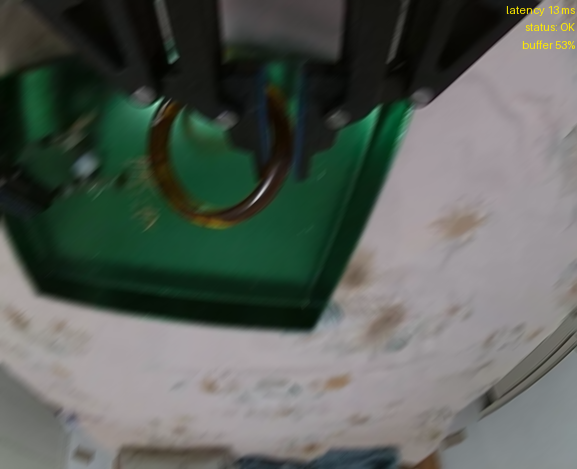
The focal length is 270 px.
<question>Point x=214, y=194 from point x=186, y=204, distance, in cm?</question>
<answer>5.8</answer>
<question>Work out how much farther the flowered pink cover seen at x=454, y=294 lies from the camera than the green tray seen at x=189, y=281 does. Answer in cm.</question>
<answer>6.0</answer>
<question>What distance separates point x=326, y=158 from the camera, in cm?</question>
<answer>17.5</answer>
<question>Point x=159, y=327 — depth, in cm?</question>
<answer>27.3</answer>
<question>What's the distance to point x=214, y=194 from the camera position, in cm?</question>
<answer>18.1</answer>
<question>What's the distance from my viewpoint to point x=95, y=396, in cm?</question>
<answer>45.0</answer>
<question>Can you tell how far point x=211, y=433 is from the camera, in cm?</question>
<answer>63.8</answer>
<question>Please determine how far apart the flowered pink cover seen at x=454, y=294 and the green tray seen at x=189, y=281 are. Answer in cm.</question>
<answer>31.0</answer>
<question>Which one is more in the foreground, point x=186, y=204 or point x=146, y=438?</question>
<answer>point x=186, y=204</answer>
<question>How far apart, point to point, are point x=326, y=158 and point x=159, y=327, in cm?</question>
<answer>25.4</answer>
